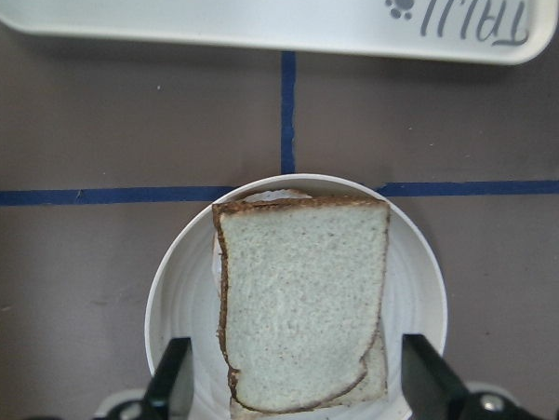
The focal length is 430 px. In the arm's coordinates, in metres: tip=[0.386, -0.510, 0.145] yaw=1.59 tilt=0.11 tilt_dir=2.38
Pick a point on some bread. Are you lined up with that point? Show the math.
Bread: pixel (299, 300)
Going straight down, the gripper lands at: (272, 295)
Gap right in the picture: about 0.016 m
Gap up in the picture: about -0.004 m
Picture right, in the arm's axes = (cos(yaw), sin(yaw)) = (cos(1.59), sin(1.59)) = (-0.019, 1.000)
Picture up, in the arm's axes = (-sin(yaw), cos(yaw)) = (-1.000, -0.019)
Move = gap right * picture right + gap up * picture up = 0.016 * (-0.019, 1.000) + (-0.004) * (-1.000, -0.019) = (0.004, 0.016) m
New position = tip + move = (0.386, -0.510) + (0.004, 0.016) = (0.390, -0.494) m
Length of the move = sqrt(0.004^2 + 0.016^2) = 0.016 m
Lined up (within 0.02 m)? 0.016 < 0.02, so yes
